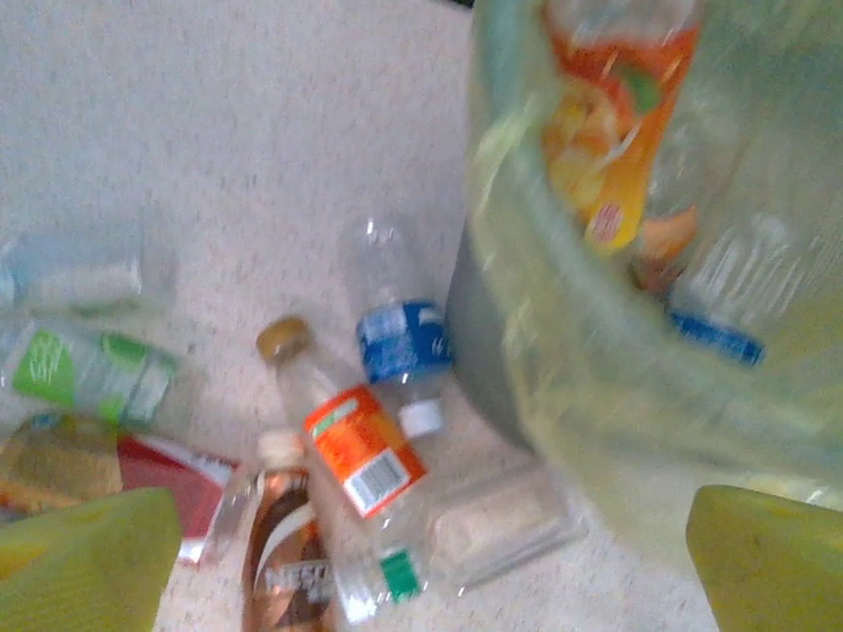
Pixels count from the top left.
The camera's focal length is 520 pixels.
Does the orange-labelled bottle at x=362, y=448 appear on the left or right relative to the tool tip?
left
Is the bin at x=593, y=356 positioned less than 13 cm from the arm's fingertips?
yes
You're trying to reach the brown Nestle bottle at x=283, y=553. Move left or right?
left
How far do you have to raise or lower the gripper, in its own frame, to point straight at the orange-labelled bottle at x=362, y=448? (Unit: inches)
down by 5.7 in
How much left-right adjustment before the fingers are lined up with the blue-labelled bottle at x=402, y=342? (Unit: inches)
left by 0.7 in
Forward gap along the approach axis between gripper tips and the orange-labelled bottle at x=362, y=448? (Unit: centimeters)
18.8 cm
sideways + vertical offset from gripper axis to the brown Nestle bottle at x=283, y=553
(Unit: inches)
left by 3.4 in, then down by 7.6 in
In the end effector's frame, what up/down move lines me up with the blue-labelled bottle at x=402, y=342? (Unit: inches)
down by 3.7 in
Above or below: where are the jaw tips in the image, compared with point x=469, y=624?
above
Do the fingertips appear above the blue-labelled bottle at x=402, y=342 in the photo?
no
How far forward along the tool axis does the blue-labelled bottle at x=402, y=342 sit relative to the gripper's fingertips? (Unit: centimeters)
23.6 cm
